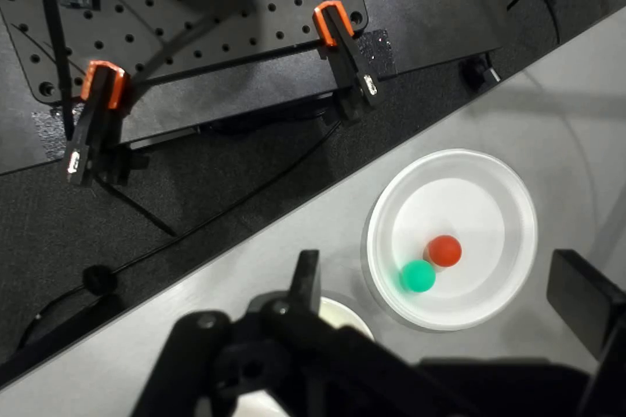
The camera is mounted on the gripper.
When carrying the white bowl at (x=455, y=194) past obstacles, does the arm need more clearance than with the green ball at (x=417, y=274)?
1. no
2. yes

2

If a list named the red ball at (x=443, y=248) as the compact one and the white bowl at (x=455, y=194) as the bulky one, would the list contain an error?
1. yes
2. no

2

